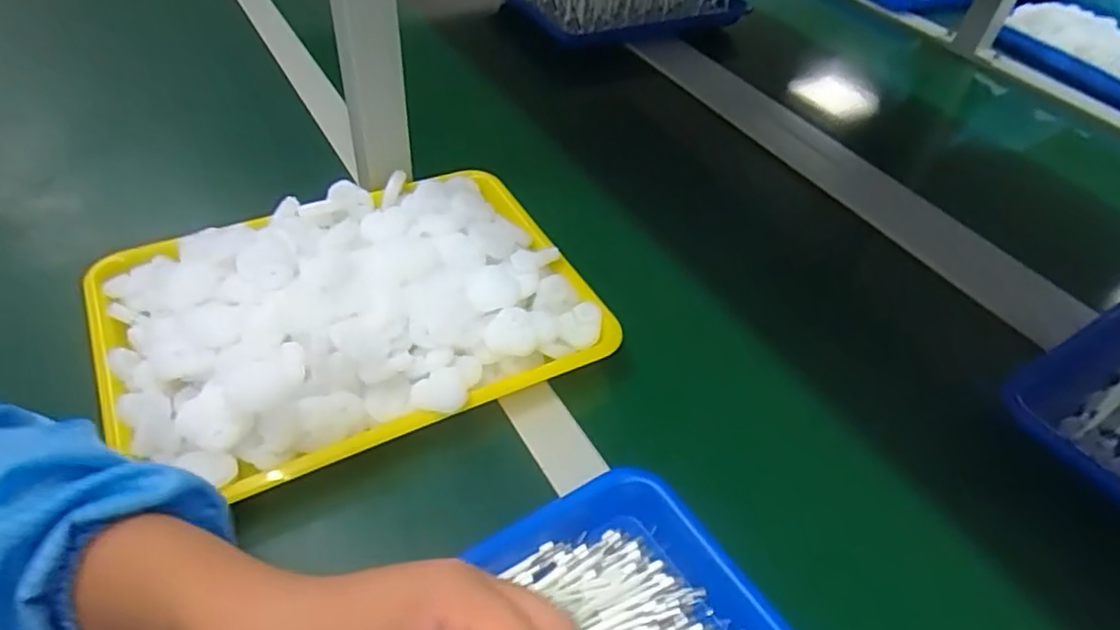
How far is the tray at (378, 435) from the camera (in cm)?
48.5
